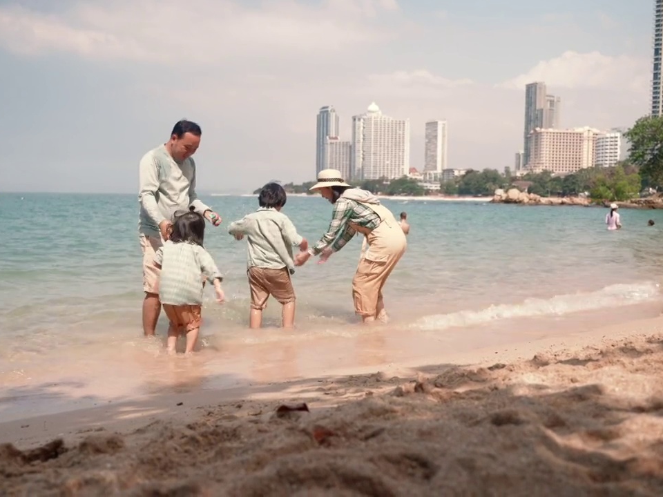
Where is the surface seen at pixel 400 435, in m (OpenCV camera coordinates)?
(0.27, 0.73, 2.59)

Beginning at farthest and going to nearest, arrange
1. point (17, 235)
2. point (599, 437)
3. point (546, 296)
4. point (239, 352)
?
point (17, 235), point (546, 296), point (239, 352), point (599, 437)

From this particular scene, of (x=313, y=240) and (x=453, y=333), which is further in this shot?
(x=313, y=240)

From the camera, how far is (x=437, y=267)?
13381 millimetres

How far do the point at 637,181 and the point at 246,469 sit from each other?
86.8 m

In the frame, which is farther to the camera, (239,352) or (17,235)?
(17,235)

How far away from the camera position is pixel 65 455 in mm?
2732

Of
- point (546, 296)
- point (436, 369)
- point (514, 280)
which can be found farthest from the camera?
point (514, 280)

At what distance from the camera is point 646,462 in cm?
232

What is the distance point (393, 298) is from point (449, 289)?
140 centimetres

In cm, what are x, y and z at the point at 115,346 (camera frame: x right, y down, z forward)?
(-204, 93, 615)

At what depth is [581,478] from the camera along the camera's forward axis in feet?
7.14

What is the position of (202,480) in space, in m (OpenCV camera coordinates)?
(-0.45, 0.80, 2.26)

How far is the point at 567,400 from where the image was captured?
307 cm

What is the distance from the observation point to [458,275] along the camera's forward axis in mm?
12335

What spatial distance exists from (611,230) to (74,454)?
27.1 metres

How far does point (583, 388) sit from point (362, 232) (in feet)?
13.5

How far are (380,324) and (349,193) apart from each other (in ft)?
4.89

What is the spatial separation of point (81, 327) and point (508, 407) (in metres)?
5.54

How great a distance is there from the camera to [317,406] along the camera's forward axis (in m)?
3.58

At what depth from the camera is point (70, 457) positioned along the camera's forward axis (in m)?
2.68

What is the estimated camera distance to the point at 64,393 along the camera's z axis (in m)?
4.70
